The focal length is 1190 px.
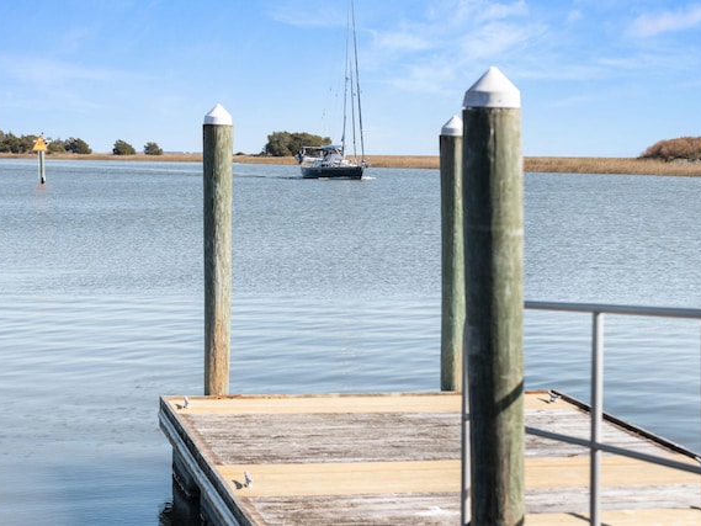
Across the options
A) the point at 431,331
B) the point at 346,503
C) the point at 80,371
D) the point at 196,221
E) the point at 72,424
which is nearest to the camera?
the point at 346,503

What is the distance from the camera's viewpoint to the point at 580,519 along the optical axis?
6017 mm

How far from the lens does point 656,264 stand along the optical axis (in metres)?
30.6

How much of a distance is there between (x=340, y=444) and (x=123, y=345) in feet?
29.4

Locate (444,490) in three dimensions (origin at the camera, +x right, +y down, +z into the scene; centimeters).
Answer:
(52, 128, 665)

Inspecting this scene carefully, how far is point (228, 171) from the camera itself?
32.1 ft

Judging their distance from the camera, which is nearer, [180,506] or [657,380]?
[180,506]

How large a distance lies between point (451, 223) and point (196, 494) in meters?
3.05

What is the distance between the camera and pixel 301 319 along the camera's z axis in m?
19.1

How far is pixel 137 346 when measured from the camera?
16151 millimetres

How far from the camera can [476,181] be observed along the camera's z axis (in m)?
4.43

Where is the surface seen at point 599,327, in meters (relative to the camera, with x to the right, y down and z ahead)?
(1.01, 0.26, 4.80)

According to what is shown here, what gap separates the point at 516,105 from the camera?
4.50m

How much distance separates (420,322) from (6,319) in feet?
21.2

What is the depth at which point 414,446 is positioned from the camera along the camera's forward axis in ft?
25.5

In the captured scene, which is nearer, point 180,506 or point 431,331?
point 180,506

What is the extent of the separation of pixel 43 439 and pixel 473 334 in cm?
796

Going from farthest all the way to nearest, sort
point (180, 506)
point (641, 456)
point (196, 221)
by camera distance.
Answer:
point (196, 221), point (180, 506), point (641, 456)

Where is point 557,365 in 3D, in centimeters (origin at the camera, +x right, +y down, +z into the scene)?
(257, 127, 1471)

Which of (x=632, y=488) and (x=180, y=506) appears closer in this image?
(x=632, y=488)

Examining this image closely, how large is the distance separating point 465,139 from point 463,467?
1.57 metres

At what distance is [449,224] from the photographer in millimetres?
9806

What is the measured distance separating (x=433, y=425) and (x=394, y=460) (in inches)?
45.4
